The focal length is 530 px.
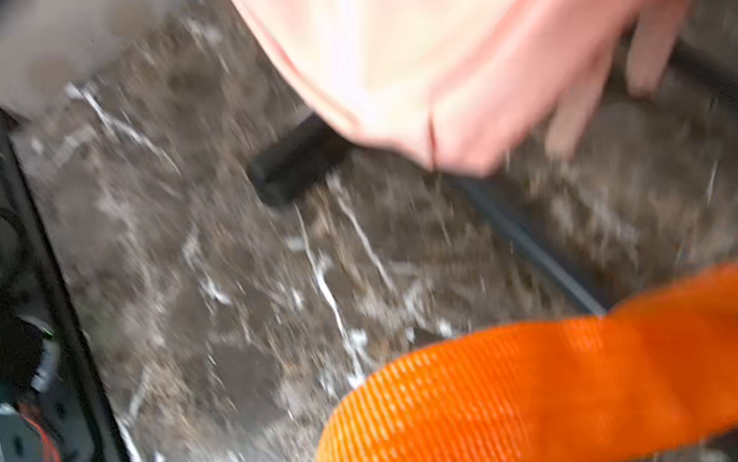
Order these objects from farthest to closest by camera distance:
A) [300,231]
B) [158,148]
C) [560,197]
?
[158,148] → [300,231] → [560,197]

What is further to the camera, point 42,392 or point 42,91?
point 42,91

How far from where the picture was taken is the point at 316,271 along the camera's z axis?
0.394m

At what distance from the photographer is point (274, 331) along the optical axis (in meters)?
0.382

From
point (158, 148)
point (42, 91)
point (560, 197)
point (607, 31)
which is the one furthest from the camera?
point (42, 91)

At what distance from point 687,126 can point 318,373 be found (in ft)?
0.973

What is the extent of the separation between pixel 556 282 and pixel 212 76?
0.354 meters

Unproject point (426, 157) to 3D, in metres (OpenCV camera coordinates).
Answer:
(0.018, -0.023, 0.178)

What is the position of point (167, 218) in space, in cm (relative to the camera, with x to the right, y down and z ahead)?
(-17.6, -1.1, 44.2)

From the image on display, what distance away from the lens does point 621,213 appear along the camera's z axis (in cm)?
36.9

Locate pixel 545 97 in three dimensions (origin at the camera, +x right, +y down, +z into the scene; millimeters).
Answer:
(50, -36, 159)

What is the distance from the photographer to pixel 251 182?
0.439 metres

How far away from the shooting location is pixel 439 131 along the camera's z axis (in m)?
0.165

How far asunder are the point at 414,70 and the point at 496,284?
9.02 inches

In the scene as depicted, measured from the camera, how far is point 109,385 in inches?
15.38

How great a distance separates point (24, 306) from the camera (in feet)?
1.403

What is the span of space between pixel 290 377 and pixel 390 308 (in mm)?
83

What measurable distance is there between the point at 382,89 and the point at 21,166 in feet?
1.626

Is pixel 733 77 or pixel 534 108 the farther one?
pixel 733 77

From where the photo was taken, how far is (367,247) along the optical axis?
1.292ft

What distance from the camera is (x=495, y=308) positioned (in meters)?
0.359

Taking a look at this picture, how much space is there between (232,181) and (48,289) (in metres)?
0.185

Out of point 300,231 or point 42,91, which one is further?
point 42,91
